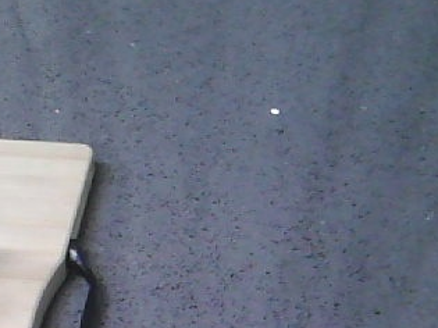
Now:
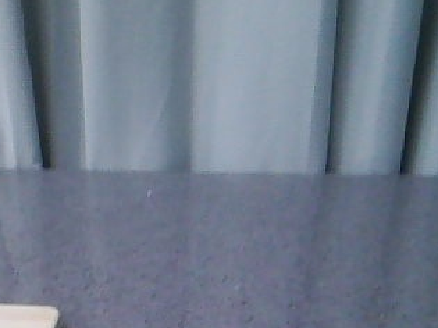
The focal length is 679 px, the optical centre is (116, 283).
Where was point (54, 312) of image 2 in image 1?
[88, 150]
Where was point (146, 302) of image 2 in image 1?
[180, 130]
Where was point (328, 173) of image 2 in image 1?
out of view
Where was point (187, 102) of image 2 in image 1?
out of view
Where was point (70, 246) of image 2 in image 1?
[98, 59]
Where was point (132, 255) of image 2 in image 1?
[165, 70]
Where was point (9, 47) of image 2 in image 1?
out of view
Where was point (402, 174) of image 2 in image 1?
out of view
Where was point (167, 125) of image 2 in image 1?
out of view
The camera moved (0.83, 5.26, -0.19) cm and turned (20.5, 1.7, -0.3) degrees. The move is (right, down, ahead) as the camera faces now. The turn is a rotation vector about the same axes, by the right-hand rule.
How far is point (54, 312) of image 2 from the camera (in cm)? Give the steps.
In image 1: (88, 150)
Lens distortion: small
Corrected for the turn = (88, 150) rotated by (-20.5, -1.7, 0.3) degrees = (68, 395)
Parallax in y = 395 − 312 = 83 px
Pixels from centre = 395 − 283 = 112 px
Depth = (focal length × move down − pixels from centre × move ahead) / parallax = (679 × 5.26 − 112 × (-0.19)) / 83 = (3571.54 − (-21.28)) / 83 = 3592.82 / 83 = 43.3 cm
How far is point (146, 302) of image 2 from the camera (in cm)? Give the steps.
In image 1: (180, 130)
Lens distortion: small
Corrected for the turn = (180, 130) rotated by (-20.5, -1.7, 0.3) degrees = (159, 376)
Parallax in y = 376 − 302 = 74 px
Pixels from centre = 376 − 283 = 93 px
Depth = (focal length × move down − pixels from centre × move ahead) / parallax = (679 × 5.26 − 93 × (-0.19)) / 74 = (3571.54 − (-17.67)) / 74 = 3589.21 / 74 = 48.5 cm
